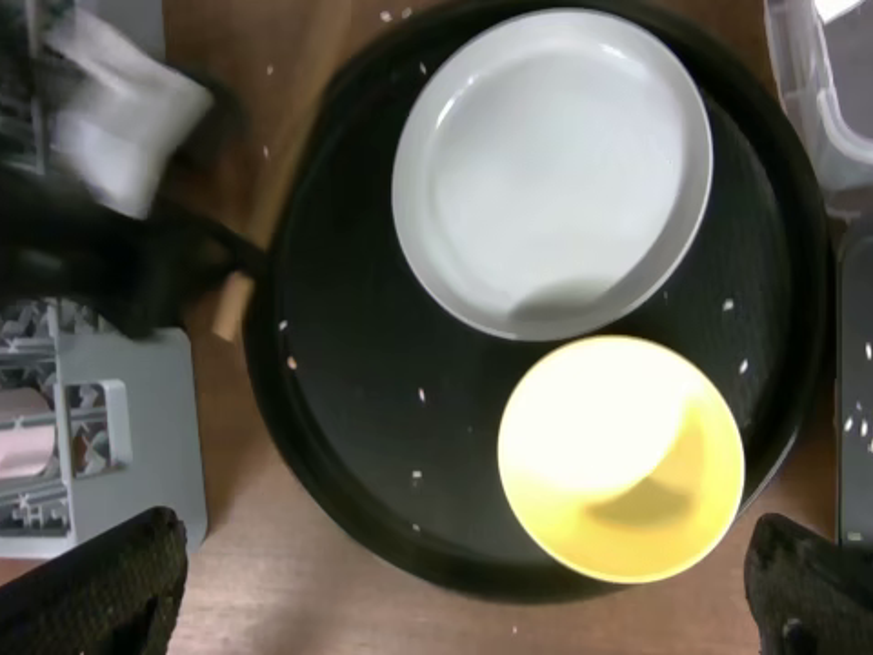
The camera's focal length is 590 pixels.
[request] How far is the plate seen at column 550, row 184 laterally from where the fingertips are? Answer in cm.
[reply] 5 centimeters to the right
